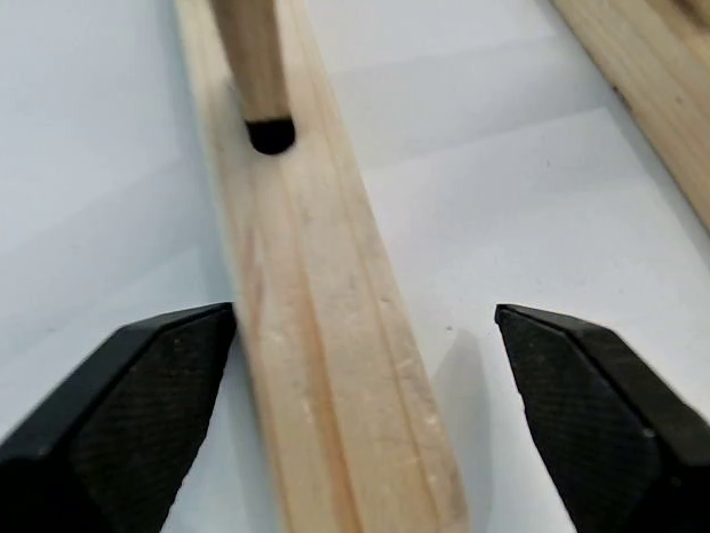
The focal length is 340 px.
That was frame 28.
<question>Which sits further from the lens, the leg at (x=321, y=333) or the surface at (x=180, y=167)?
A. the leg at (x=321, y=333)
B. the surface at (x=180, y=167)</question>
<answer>B</answer>
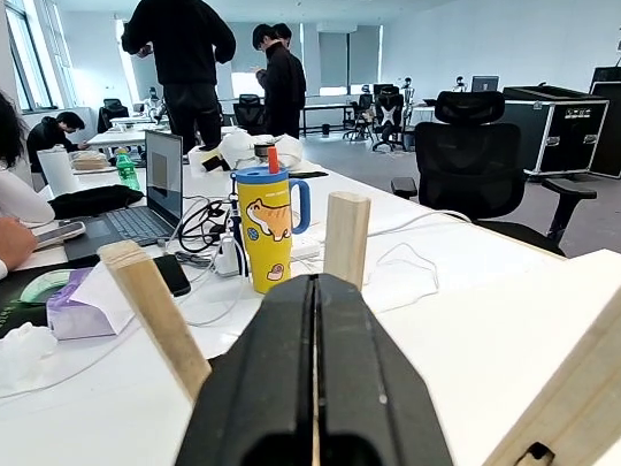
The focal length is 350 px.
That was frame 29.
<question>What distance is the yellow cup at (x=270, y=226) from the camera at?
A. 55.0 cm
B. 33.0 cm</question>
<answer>A</answer>
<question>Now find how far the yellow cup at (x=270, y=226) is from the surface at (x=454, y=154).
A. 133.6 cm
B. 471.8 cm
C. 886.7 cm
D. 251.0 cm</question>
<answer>A</answer>
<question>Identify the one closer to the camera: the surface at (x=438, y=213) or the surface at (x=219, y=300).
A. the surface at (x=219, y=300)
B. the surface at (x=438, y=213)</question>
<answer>A</answer>
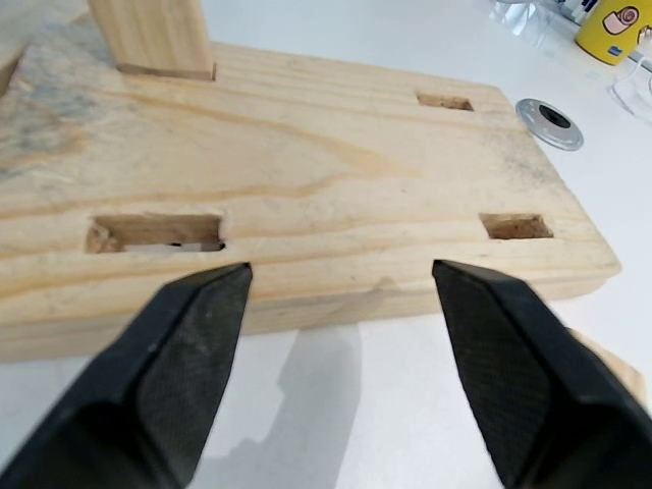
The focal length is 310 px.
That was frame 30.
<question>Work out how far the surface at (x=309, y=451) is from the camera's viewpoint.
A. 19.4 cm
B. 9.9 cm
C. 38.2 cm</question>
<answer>B</answer>
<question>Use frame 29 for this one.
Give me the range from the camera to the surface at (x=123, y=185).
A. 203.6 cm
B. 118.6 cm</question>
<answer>B</answer>
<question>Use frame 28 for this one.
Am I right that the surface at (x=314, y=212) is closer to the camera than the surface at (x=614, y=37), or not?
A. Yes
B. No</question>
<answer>A</answer>
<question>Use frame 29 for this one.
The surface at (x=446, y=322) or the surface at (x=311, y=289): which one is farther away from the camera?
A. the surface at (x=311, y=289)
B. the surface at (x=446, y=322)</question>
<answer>B</answer>
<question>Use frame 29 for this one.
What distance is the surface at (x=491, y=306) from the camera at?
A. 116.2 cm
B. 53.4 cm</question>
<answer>B</answer>
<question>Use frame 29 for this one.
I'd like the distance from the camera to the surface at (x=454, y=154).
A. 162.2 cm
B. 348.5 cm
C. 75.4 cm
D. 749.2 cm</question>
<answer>A</answer>
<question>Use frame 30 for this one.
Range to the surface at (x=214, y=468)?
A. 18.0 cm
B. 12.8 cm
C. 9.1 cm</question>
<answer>C</answer>
